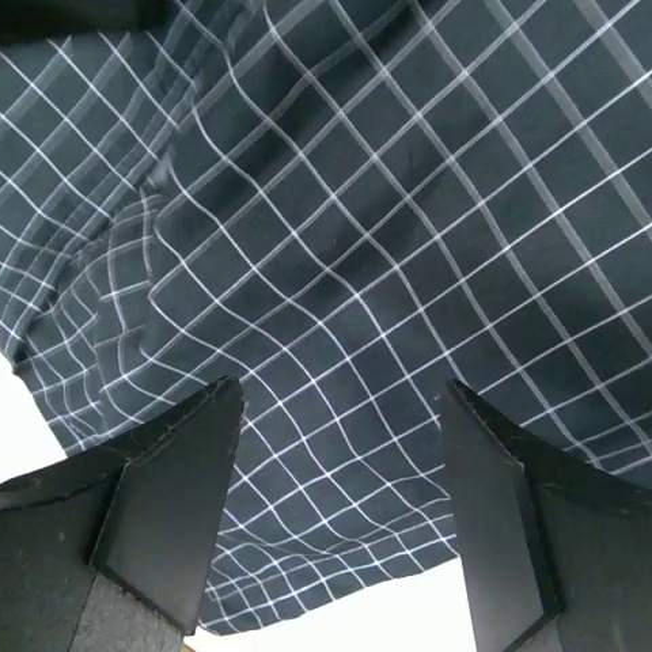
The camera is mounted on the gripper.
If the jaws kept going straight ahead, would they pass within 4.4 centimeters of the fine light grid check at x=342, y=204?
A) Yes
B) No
A)
